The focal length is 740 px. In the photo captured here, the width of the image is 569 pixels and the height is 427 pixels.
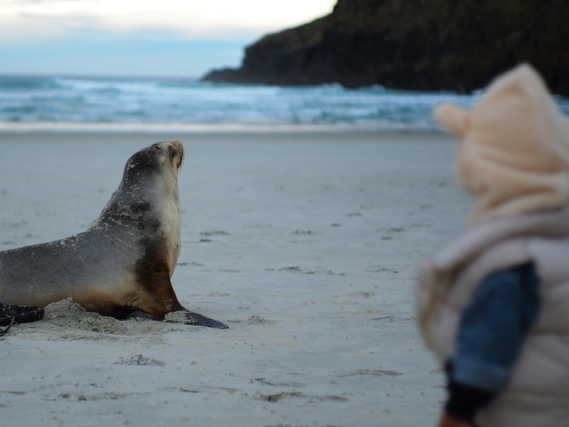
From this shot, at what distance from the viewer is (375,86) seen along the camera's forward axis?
65.0 m

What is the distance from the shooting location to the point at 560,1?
50.9m

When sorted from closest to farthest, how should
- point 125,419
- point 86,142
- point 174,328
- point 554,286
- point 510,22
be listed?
1. point 554,286
2. point 125,419
3. point 174,328
4. point 86,142
5. point 510,22

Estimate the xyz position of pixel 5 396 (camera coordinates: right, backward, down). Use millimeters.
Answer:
(-1241, -3219, 814)

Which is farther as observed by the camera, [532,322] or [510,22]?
[510,22]

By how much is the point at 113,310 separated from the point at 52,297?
376 mm

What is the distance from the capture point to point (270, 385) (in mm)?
3453

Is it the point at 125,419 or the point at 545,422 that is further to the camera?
the point at 125,419

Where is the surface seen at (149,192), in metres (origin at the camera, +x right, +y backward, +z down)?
(-0.86, -4.67, -0.14)

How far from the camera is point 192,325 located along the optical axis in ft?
14.3

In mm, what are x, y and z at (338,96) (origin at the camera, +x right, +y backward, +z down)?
(2785, -39011, -6134)

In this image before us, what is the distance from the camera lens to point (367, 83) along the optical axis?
218ft

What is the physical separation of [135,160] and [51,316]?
116cm

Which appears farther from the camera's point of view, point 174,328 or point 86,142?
point 86,142

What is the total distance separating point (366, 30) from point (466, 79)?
50.3 feet

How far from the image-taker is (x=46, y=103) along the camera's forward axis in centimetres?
2996

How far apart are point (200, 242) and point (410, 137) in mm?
13824

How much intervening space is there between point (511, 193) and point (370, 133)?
20.1 meters

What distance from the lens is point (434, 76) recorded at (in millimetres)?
59779

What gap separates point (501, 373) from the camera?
5.34 feet

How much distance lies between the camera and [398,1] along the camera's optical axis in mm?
68834

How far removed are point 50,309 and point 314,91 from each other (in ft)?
145

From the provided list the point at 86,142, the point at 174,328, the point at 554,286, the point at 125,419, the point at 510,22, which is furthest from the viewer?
the point at 510,22
